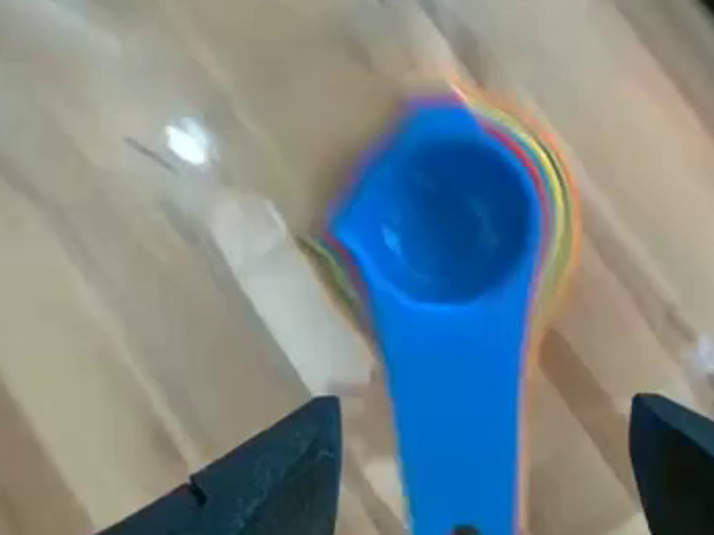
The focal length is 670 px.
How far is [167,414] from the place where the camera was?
264 millimetres

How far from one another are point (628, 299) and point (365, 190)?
123mm

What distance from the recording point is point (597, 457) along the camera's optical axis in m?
0.241

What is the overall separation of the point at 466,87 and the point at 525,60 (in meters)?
0.026

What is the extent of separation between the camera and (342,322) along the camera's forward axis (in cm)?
26.1

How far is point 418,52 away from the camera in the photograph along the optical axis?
272 millimetres

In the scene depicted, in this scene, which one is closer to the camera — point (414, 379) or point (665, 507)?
point (665, 507)

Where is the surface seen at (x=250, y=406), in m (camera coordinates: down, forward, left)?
(0.054, 0.261, 0.041)

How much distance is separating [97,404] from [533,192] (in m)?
0.188

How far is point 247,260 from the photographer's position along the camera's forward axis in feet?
0.882

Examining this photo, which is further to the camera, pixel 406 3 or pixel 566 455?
pixel 406 3

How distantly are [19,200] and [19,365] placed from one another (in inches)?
2.59

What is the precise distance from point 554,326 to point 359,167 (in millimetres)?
99

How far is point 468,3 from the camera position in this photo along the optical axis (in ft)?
0.893

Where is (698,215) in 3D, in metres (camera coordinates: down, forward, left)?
(-0.021, 0.248, -0.133)

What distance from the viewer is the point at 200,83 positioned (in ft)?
0.923

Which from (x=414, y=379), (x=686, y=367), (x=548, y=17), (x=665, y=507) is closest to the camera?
(x=665, y=507)

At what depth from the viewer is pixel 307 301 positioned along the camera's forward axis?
263mm

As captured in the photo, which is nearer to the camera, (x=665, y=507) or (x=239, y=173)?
(x=665, y=507)

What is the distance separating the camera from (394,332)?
180 millimetres

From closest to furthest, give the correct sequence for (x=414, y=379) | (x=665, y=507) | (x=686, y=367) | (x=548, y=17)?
1. (x=665, y=507)
2. (x=414, y=379)
3. (x=686, y=367)
4. (x=548, y=17)

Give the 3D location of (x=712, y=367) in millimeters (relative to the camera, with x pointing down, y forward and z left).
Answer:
(38, 239, -136)

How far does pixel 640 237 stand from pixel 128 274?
202 mm
